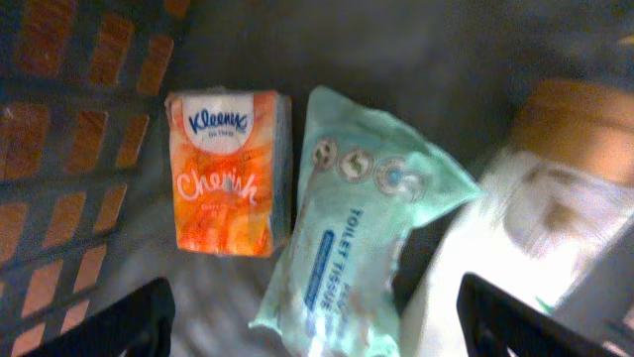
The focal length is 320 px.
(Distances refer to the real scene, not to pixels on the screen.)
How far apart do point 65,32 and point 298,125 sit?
94 mm

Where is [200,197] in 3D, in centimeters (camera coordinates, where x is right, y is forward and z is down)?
(-5.5, 15.0, 0.9)

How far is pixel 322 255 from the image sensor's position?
12.7cm

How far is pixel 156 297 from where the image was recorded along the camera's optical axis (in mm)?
85

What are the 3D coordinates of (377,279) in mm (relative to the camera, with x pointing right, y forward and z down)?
(24, 131, 41)

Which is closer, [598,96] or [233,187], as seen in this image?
[598,96]

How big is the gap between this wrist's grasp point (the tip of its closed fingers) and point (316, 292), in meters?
0.035

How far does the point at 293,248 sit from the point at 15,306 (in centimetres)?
11.9

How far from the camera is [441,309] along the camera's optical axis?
14.5 cm

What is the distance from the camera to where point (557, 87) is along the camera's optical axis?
112mm

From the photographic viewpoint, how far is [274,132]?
141mm

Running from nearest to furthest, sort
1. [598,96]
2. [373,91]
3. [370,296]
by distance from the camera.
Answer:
[598,96]
[370,296]
[373,91]

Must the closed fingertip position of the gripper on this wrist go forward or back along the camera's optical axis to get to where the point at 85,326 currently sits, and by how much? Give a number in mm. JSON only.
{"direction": "back", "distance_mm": 31}

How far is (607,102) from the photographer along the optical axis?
3.94 inches

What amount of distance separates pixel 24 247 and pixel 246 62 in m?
0.120

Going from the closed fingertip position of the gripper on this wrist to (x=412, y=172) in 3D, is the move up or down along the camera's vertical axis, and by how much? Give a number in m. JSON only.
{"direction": "up", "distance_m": 0.036}

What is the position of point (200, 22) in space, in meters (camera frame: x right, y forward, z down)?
(-0.056, 0.151, -0.074)

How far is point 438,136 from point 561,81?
0.051m

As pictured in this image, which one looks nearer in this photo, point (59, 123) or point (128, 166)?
point (59, 123)

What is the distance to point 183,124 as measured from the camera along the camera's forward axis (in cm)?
14.6

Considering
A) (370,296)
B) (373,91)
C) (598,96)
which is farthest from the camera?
(373,91)

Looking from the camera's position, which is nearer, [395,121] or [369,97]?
[395,121]

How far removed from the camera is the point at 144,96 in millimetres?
142

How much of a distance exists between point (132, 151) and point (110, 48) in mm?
50

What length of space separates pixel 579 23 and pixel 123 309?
0.629ft

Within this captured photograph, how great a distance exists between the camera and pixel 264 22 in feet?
0.503

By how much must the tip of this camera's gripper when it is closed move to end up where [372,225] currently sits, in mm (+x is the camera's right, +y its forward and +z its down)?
(22, 29, -16)
